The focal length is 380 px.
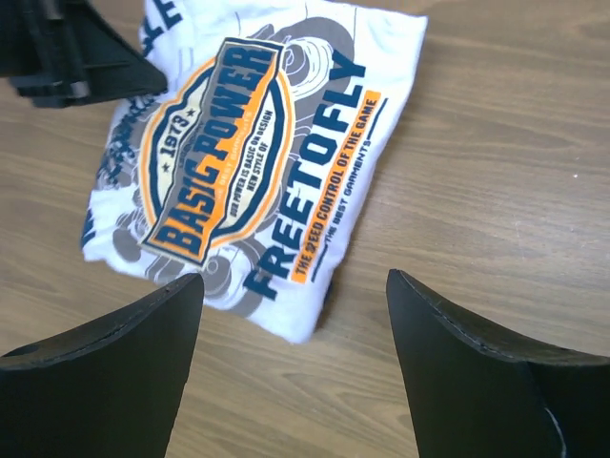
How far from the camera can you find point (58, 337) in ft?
0.280

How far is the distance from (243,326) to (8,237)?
282mm

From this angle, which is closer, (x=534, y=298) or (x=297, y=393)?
(x=534, y=298)

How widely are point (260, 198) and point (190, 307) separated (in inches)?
5.81

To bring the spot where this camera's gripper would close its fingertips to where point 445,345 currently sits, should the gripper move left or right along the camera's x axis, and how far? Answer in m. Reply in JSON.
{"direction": "right", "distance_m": 0.038}

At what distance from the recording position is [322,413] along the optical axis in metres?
0.283

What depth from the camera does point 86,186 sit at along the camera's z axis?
1.167 ft

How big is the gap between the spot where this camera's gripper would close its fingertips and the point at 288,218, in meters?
0.119

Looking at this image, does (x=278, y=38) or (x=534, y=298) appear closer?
(x=534, y=298)

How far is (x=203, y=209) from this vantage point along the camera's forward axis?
0.927 feet

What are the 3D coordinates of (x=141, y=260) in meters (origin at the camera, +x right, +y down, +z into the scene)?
(-0.131, 0.023, 0.297)

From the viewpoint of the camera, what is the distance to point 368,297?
274mm

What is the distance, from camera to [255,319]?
271 millimetres

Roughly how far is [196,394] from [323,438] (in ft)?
0.369

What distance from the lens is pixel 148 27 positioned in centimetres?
30.2

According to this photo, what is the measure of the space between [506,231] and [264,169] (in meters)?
0.170

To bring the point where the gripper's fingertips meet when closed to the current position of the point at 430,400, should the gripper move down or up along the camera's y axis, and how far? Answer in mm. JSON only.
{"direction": "down", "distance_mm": 26}

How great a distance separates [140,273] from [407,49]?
0.838 ft

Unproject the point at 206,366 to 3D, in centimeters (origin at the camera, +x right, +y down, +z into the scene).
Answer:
(-8.4, 11.3, 31.4)

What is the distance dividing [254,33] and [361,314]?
0.222 meters

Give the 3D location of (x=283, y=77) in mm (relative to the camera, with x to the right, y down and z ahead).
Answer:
(-17, -110, 268)

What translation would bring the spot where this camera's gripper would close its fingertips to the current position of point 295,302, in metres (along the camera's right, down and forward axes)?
(-0.002, 0.030, 0.112)

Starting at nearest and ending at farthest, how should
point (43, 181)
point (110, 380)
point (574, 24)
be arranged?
1. point (110, 380)
2. point (574, 24)
3. point (43, 181)

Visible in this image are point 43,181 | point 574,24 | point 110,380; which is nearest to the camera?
point 110,380

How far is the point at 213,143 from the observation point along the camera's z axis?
0.282 metres

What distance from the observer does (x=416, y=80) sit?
265 millimetres

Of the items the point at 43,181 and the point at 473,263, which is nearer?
the point at 473,263
